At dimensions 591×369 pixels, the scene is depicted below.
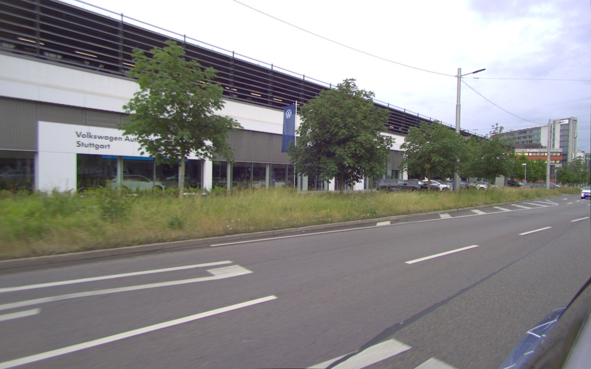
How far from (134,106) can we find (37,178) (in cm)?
1124

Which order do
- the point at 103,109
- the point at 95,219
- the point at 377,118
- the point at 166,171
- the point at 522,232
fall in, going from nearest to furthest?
the point at 95,219 → the point at 522,232 → the point at 377,118 → the point at 103,109 → the point at 166,171

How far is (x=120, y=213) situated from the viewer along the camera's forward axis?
26.2 feet

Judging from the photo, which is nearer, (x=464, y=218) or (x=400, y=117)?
(x=464, y=218)

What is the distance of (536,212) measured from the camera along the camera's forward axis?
16278 mm

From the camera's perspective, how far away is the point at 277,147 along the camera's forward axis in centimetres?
3231

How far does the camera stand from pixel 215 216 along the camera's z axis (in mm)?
8935

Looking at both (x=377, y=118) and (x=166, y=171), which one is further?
(x=166, y=171)

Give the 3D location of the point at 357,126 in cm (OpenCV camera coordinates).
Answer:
(378, -301, 1750)

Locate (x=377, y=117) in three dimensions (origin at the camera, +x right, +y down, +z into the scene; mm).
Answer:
(5119, -3627, 18100)

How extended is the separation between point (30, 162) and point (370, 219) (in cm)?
2070

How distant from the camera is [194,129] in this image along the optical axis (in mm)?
14908

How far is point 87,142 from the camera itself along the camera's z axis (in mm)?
20582

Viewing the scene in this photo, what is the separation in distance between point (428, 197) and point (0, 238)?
21264 millimetres

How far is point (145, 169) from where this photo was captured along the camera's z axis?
41.3m

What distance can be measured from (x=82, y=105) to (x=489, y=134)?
35.6 m

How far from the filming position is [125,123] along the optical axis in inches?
484

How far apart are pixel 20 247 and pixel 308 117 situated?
1359 centimetres

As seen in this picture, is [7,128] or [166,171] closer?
[7,128]

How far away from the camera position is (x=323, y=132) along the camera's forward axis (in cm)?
1684

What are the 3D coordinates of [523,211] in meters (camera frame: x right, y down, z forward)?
(12.46, 1.59, 16.42)

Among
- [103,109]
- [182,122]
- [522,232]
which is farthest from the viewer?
[103,109]

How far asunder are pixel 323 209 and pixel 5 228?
9.25 metres
